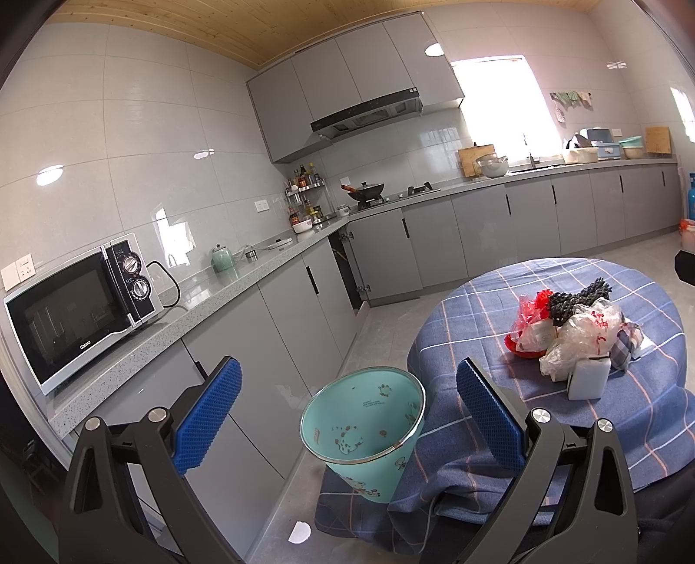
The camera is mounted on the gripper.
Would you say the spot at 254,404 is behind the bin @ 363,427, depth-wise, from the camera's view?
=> Yes
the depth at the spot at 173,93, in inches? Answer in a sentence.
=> The z-distance from the camera to the spot at 173,93 is 45.6 in.
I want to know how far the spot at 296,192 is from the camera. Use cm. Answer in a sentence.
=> Looking through the camera, the spot at 296,192 is about 235.8 cm away.
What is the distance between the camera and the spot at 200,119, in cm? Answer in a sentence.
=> The camera is separated from the spot at 200,119 by 142.4 cm.
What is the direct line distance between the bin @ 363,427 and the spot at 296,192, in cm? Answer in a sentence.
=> The real-world distance between the bin @ 363,427 and the spot at 296,192 is approximately 223.1 cm.
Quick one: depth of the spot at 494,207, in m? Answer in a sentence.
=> Looking through the camera, the spot at 494,207 is about 1.716 m away.
